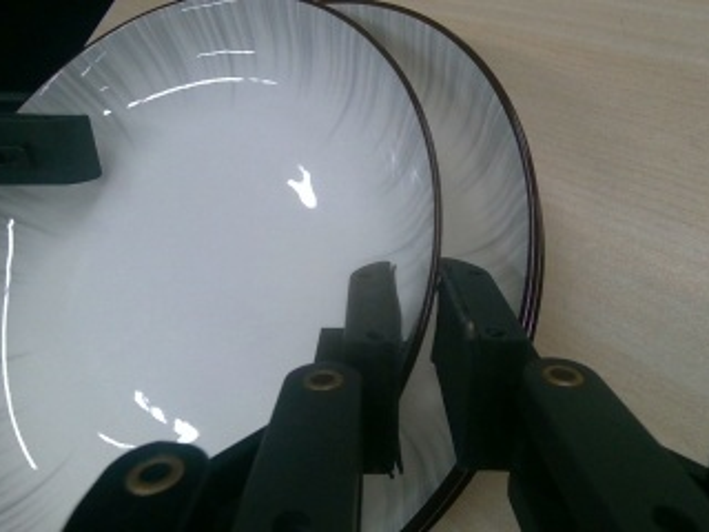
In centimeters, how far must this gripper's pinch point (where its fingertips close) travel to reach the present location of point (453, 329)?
3.2

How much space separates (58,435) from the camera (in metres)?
0.18

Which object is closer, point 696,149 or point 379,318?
point 379,318

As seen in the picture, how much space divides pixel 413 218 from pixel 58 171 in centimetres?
13.3

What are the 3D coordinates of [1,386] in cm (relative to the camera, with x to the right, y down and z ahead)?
(-13.2, 4.5, 18.4)

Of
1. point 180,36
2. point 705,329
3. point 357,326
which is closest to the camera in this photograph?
point 357,326

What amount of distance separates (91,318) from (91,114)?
0.08 meters

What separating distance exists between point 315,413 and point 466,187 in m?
0.10

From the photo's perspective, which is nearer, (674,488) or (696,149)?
(674,488)

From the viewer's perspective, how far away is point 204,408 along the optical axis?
0.17 metres

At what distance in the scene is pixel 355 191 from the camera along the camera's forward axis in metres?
0.16

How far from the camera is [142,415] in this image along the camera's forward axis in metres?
0.17

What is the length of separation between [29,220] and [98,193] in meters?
0.03

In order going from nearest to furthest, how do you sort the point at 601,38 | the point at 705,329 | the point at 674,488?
1. the point at 674,488
2. the point at 705,329
3. the point at 601,38

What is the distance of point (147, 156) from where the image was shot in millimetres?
191

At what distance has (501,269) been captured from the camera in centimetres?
12.1

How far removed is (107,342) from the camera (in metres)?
0.19

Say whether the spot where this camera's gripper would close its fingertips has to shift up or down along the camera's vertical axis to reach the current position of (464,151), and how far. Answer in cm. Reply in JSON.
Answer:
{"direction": "up", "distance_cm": 4.1}

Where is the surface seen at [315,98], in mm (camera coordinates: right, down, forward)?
(-13, -58, 167)

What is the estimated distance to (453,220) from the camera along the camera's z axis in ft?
0.46

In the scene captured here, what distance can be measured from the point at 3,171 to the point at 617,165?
200mm

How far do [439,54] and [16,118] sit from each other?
14.2 cm

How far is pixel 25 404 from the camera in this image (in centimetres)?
18.2

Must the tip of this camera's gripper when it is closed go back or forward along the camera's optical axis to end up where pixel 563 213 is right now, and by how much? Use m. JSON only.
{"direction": "forward", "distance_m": 0.026}

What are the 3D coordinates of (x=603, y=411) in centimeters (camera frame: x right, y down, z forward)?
(3.2, 1.8, 6.0)

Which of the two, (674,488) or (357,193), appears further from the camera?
(357,193)

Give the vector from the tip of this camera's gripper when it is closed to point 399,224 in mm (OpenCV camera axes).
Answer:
(0, -18, 26)
